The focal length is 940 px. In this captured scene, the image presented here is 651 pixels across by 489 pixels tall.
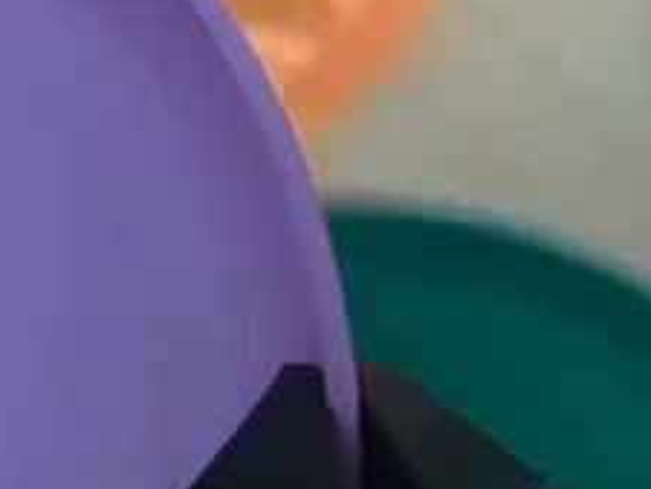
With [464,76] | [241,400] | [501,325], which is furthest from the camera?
[464,76]

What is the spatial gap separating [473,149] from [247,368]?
153mm

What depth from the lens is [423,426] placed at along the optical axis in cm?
8.8

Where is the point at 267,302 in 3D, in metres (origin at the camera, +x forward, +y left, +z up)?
(0.116, 0.007, -0.007)

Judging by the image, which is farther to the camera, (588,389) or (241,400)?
(588,389)

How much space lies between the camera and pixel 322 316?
0.10 meters

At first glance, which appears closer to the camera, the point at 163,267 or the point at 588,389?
the point at 163,267

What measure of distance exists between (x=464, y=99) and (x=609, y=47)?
0.04m

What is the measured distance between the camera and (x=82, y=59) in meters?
0.12

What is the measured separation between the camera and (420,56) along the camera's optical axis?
258 mm

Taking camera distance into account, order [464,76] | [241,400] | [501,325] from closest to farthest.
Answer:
[241,400] < [501,325] < [464,76]

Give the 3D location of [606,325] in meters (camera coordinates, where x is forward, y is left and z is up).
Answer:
(0.212, -0.061, -0.018)

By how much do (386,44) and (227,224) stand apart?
15.1cm

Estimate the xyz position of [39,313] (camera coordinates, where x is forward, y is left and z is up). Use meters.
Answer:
(0.130, 0.041, -0.010)

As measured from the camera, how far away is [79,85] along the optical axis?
12.6 cm

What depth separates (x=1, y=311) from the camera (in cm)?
13.2

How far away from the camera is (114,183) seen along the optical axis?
125 mm

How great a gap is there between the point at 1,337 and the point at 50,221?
0.74 inches

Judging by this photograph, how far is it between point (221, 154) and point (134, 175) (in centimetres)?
1.4

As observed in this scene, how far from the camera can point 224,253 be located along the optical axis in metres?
0.12

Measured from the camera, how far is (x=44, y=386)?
0.13 metres
